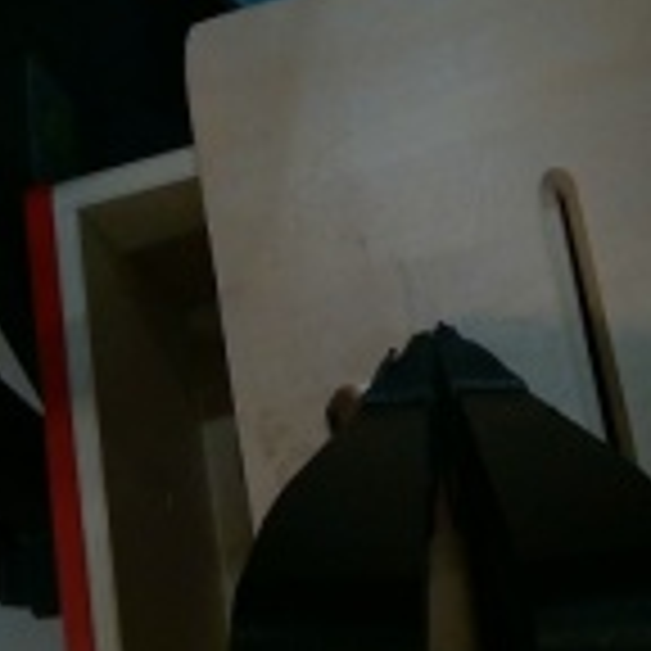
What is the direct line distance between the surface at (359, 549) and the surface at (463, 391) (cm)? Roughly 4.0 centimetres.
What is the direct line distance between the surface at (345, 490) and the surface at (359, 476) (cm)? Roughly 0.3 centimetres.
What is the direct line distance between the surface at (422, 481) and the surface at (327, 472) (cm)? Roughly 1.3 centimetres.
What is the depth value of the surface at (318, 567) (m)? Looks like 0.078 metres.
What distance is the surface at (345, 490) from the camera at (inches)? The surface at (345, 490) sits about 3.6 inches away.
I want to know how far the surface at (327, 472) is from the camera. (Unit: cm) 9.6 centimetres, roughly.
